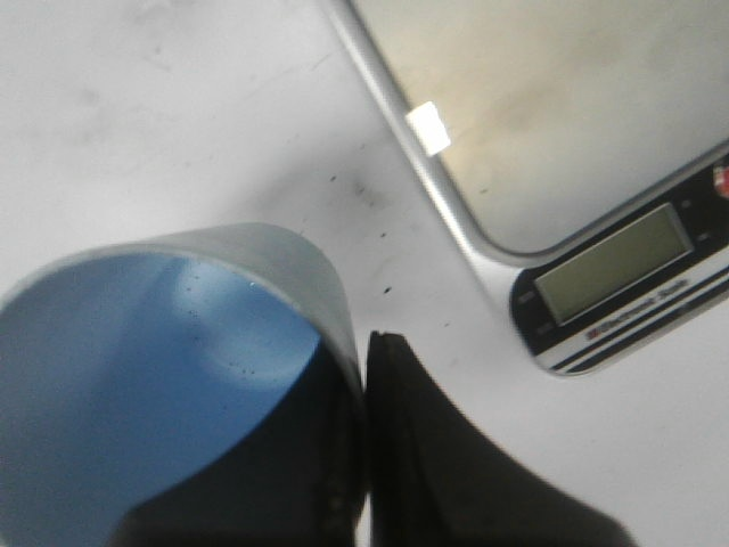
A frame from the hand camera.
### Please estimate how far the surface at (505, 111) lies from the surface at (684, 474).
0.179 metres

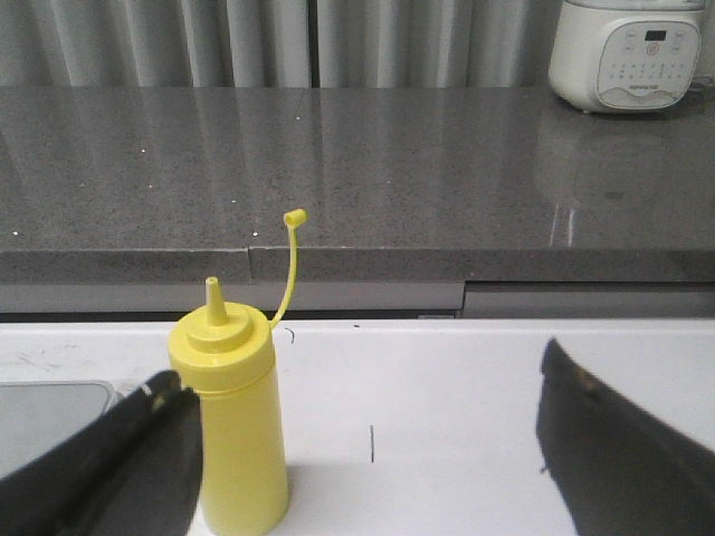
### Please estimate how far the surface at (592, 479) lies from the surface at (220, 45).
1.141 metres

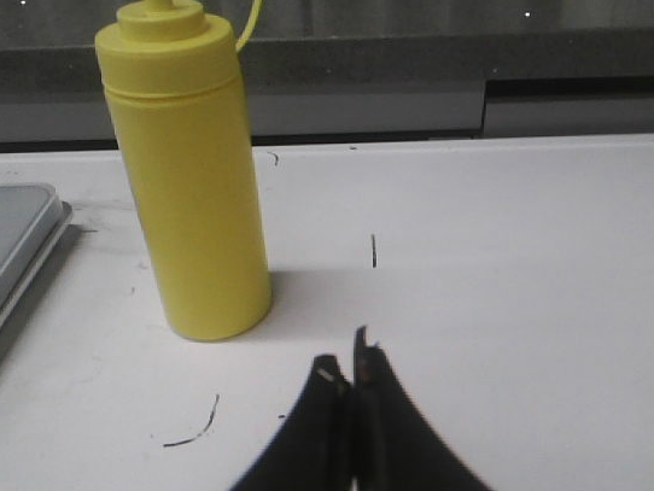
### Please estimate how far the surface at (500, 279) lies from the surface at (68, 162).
0.390 metres

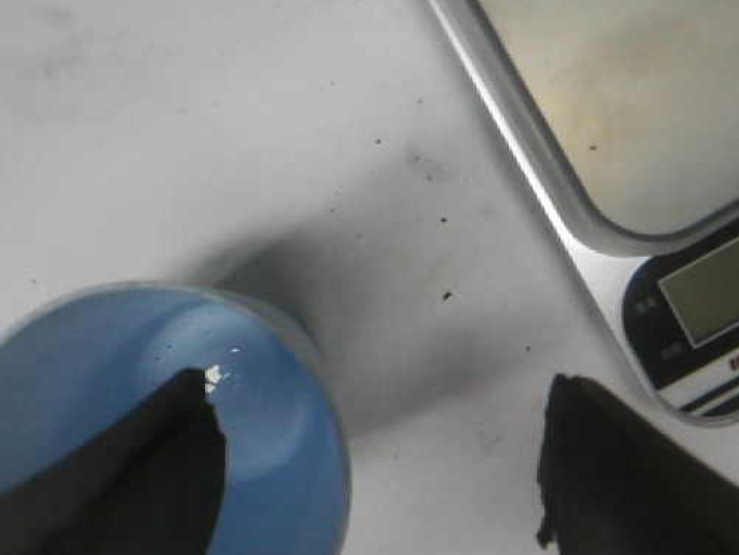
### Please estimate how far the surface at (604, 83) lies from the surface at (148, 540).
0.142 metres

